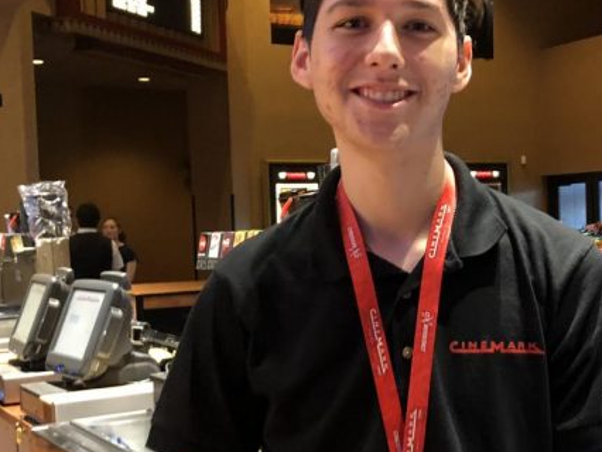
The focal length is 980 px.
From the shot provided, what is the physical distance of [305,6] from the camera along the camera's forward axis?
1.08m

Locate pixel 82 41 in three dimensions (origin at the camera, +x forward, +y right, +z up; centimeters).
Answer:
(867, -186, 157)

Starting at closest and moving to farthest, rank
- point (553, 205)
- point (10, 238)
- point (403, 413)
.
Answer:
point (403, 413), point (10, 238), point (553, 205)

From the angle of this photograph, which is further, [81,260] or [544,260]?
[81,260]

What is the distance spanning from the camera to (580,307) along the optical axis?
38.8 inches

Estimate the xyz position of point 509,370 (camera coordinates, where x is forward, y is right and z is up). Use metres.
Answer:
(0.97, 0.21, -0.15)

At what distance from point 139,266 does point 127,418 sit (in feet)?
36.7

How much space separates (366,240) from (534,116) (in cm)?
1180

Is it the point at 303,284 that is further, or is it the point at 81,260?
the point at 81,260

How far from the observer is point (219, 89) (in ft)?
33.5

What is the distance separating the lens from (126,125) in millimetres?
13548

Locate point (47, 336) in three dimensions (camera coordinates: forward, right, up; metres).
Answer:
(3.55, -0.89, -0.40)

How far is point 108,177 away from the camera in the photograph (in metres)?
13.5

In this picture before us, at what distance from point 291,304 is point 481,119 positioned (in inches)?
443

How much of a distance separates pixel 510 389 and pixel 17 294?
15.9ft

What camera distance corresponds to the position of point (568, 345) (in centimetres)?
98

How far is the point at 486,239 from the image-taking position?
1.00 meters

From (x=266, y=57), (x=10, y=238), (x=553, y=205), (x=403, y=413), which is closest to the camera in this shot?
(x=403, y=413)

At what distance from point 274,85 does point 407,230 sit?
9.60 m

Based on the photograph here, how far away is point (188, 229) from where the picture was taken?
13.7 metres

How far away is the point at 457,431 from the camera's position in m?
0.95

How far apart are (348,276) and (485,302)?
0.47 feet

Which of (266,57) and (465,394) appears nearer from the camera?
(465,394)
